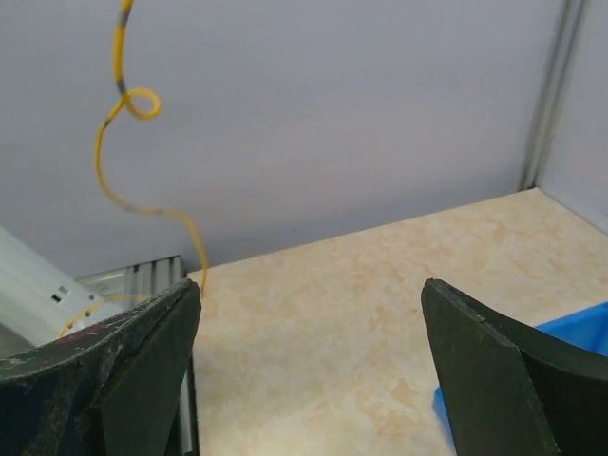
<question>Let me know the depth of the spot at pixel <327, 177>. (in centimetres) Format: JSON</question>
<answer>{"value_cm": 73.6}</answer>
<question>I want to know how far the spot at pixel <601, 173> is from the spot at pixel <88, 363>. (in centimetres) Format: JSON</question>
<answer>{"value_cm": 85.1}</answer>
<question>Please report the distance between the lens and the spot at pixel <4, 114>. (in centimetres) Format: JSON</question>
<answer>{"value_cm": 55.6}</answer>
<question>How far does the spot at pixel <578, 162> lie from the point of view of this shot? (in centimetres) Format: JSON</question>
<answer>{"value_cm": 74.1}</answer>
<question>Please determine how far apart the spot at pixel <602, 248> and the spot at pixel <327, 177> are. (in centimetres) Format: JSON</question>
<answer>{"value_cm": 47.9}</answer>
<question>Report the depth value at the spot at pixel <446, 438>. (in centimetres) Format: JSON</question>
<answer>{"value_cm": 43.7}</answer>
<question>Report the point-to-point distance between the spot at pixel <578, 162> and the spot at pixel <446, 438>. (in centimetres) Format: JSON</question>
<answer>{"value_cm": 58.8}</answer>
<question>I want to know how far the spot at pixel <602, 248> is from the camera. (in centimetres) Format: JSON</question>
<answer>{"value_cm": 65.3}</answer>
